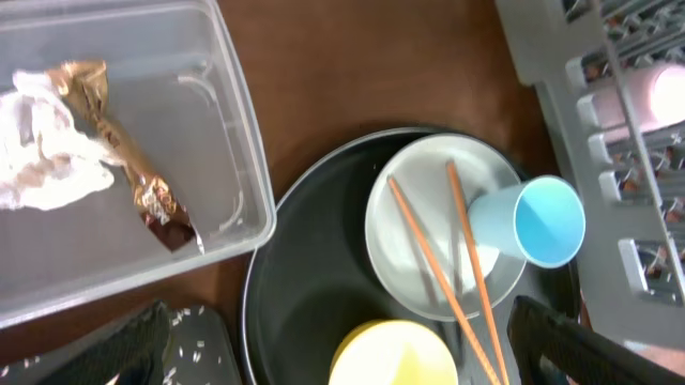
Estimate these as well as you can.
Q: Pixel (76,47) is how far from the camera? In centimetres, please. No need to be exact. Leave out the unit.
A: 26
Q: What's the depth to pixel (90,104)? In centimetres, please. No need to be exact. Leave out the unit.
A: 27
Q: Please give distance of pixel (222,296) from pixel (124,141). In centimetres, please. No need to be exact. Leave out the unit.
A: 16
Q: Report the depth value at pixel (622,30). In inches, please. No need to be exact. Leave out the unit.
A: 17
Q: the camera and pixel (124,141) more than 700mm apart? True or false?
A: False.
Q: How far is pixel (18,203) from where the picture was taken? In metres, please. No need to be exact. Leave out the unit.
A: 0.25
